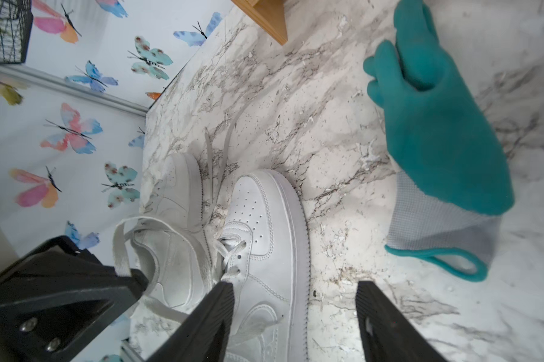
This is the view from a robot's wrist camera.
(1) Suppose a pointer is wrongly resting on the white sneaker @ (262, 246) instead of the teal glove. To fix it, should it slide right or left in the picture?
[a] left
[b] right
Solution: b
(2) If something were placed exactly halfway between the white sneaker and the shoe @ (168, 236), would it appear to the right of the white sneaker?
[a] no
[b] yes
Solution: a
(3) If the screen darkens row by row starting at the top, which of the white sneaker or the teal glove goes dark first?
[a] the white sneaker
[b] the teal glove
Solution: b
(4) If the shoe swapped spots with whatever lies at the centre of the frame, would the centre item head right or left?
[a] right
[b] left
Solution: b
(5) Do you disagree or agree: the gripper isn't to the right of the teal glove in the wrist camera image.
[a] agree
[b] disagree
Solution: a
